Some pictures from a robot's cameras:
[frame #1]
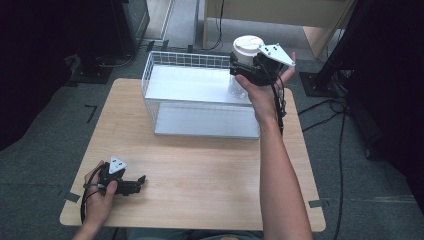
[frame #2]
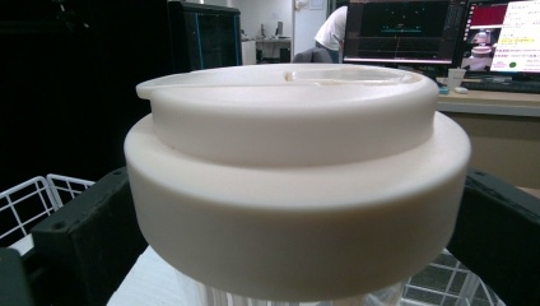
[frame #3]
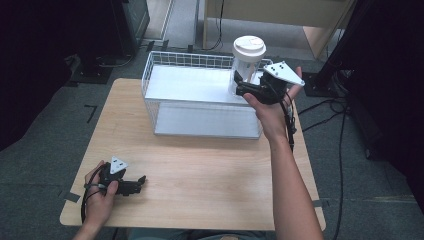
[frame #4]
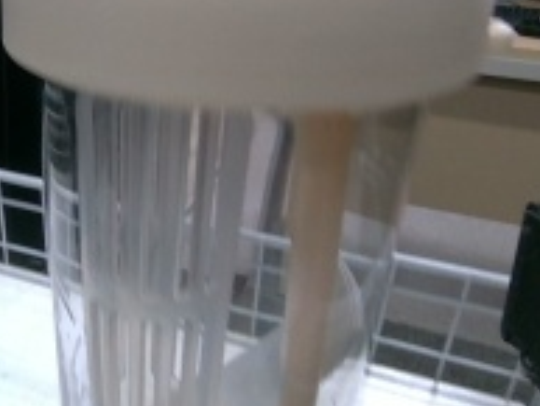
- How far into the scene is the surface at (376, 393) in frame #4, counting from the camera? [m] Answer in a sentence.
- The camera is 0.25 m from the surface at (376, 393) in frame #4.
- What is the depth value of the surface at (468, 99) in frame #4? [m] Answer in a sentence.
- The depth is 1.48 m.
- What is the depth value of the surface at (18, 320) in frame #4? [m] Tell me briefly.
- 0.25 m from the camera.
